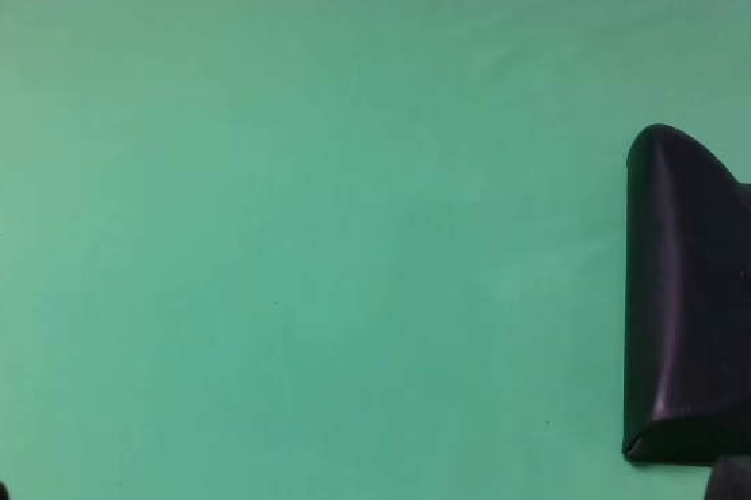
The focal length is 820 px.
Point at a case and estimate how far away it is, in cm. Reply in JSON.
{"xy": [678, 298], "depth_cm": 35.1}
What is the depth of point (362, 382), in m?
0.377
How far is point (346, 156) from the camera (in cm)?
45.5
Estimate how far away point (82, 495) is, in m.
0.352
